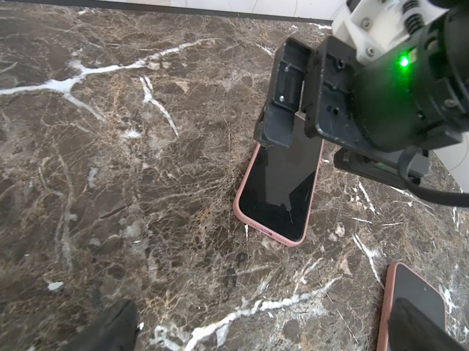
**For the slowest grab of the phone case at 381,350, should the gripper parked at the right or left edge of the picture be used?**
left

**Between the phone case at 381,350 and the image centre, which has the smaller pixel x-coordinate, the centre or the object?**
the centre

